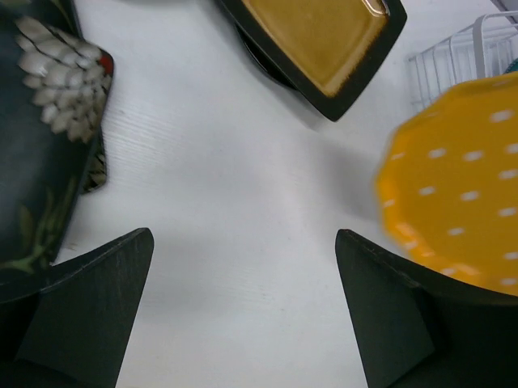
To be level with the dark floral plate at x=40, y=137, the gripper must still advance 0.104 metres.
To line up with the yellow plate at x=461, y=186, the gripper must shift right.
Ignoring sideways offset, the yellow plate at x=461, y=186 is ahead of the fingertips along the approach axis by 0.090 metres.
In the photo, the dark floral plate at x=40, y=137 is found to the left of the gripper.
